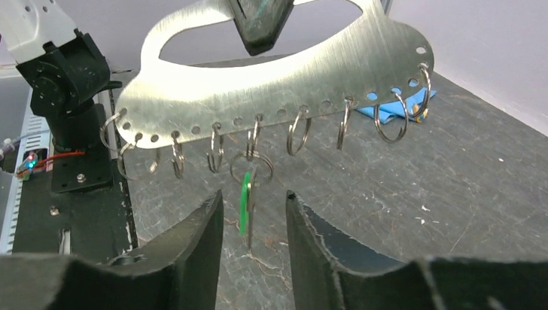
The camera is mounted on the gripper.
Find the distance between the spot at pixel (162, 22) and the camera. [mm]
173 millimetres

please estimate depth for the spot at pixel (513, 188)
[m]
0.482 metres

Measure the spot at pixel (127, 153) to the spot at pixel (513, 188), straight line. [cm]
55.8 centimetres

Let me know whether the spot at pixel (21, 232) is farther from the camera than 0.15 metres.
yes

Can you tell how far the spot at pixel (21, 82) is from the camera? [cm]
57.1 centimetres

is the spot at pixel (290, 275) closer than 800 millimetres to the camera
yes

